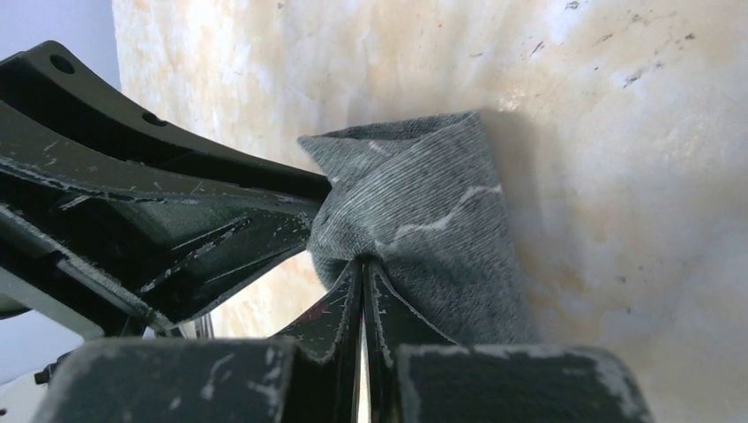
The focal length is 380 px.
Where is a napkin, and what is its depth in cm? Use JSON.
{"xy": [423, 207], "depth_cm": 10.2}
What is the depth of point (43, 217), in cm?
11.6
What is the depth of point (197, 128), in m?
0.326
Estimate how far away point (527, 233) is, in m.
0.116
